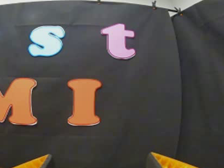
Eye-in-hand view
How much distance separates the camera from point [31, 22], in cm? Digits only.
86.7
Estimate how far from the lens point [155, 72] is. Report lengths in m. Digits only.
0.970
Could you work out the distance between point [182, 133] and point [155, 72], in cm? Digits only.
44.0
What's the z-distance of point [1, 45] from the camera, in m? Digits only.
0.812
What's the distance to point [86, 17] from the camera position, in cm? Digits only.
93.8
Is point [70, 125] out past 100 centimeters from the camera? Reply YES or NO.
NO
